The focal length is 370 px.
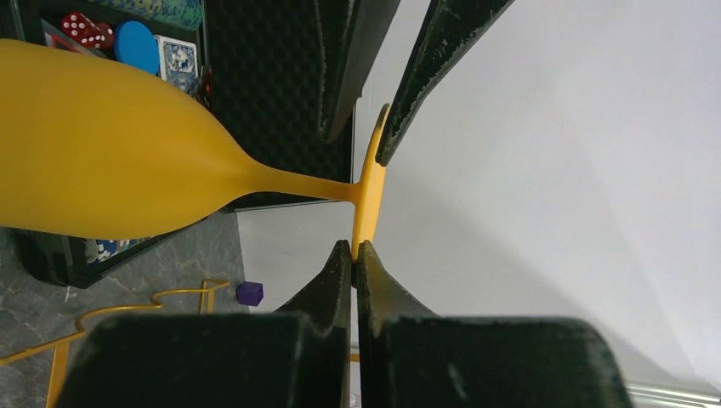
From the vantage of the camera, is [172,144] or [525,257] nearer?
[172,144]

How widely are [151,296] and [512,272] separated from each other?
0.585 m

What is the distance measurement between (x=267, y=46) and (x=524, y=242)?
1.720 ft

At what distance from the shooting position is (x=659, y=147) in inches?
21.78

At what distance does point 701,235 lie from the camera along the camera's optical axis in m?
0.595

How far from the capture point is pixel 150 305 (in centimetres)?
44.4

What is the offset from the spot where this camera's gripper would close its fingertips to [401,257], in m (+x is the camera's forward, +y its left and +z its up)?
(0.546, -0.083, -0.081)

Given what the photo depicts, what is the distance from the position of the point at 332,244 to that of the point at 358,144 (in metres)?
0.204

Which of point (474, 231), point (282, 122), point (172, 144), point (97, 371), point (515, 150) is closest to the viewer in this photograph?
point (97, 371)

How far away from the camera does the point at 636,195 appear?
586 mm

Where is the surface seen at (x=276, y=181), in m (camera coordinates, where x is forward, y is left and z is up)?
(0.154, 0.034, 0.010)

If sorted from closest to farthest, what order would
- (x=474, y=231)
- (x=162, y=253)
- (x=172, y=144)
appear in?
(x=172, y=144) < (x=162, y=253) < (x=474, y=231)

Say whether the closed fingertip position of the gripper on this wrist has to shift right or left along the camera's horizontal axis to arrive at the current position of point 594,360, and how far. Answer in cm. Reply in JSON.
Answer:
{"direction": "right", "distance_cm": 2.2}

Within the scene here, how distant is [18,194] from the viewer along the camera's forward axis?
13.1cm

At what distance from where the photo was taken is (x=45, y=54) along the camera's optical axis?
0.144 meters

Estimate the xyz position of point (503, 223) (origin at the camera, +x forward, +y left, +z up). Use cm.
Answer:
(64.1, -25.4, -3.3)

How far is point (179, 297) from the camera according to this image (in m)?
0.520

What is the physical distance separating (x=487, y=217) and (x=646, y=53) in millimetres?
321

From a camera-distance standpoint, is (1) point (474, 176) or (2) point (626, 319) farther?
(2) point (626, 319)

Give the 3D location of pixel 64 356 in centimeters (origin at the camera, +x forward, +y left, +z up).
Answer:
(29.6, 23.9, -12.3)

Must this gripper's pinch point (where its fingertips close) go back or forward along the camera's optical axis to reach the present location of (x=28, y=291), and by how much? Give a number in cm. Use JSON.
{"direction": "forward", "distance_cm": 16.0}

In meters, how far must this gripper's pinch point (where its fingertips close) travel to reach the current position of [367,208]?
0.019

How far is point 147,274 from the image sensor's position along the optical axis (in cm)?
45.1

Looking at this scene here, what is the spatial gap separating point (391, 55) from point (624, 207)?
0.451 m

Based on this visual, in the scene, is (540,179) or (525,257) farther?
(525,257)

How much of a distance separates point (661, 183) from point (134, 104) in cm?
71.0

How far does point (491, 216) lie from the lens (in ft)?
2.095
